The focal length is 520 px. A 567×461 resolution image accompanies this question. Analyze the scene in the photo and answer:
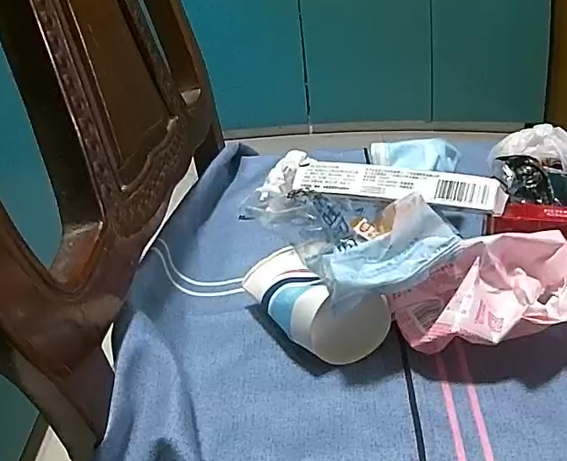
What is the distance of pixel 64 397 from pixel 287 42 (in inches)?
63.60

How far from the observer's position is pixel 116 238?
0.292 metres

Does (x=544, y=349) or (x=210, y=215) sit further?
(x=210, y=215)

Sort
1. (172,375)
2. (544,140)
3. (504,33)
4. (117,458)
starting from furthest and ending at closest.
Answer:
(504,33) → (544,140) → (172,375) → (117,458)

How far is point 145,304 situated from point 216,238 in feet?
0.439

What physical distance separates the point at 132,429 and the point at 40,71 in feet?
0.664

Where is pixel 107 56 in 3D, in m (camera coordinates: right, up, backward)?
(-0.122, 0.127, -0.339)

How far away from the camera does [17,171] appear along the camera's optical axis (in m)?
0.773

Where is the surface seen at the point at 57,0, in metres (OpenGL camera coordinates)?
(-0.136, 0.147, -0.275)

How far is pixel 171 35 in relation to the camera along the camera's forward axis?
19.62 inches

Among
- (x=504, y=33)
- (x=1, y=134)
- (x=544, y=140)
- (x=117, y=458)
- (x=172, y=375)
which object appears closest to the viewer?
(x=117, y=458)

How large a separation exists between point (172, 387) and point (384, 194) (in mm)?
169

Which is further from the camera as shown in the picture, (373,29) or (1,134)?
(373,29)

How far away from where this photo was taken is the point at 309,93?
1.754 metres

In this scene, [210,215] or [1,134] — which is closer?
[210,215]

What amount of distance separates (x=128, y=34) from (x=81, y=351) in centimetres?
26.2

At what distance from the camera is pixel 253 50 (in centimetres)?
168.3

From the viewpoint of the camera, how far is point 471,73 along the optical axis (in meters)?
1.666

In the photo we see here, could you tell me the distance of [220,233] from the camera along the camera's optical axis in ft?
1.495

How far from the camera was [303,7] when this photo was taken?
1599mm

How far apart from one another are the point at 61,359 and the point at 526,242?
258mm

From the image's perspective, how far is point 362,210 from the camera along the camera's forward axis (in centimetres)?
32.0

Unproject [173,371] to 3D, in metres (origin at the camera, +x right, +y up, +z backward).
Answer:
(-0.061, -0.076, -0.275)
